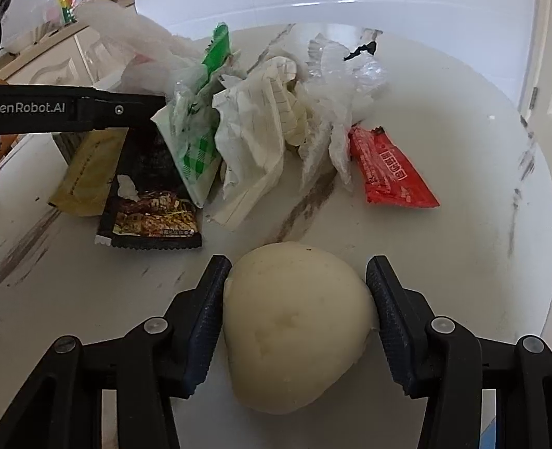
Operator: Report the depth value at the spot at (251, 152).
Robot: Its depth is about 5.4 in.
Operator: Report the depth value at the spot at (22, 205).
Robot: Its depth is about 8.0 in.
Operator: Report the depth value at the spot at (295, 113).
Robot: Its depth is about 6.1 in.
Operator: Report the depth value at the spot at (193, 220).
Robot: Its depth is about 6.1 in.
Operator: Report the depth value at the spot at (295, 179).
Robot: Its depth is about 6.5 in.
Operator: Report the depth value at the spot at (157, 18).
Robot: Its depth is about 42.4 in.
